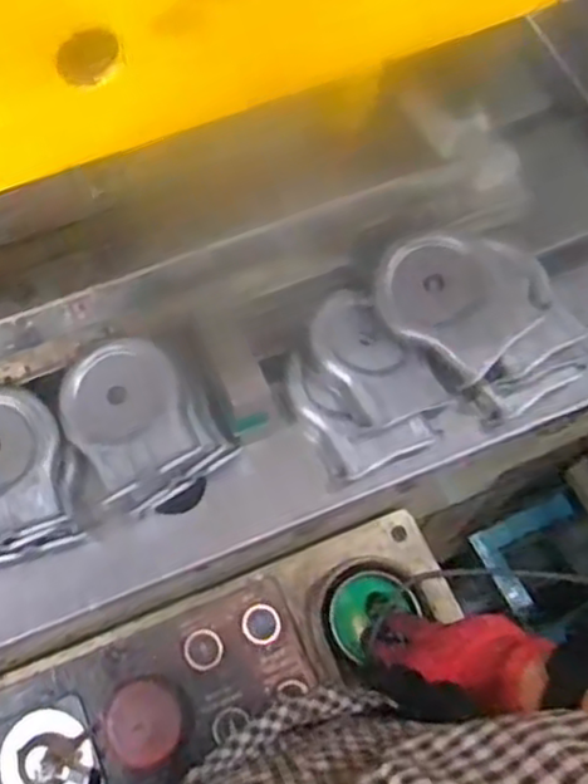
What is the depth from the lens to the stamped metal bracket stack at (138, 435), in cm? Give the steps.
Edges: (88, 353), (183, 493)
Real size parallel to the image plane ≈ 13.3 cm
Apparent size = √((183 - 88)² + (493 - 353)²) = 169 px
Focal length ≈ 820 px
Depth = focal length · real size / apparent size = 820 · 13.3 / 169 = 64.5 cm
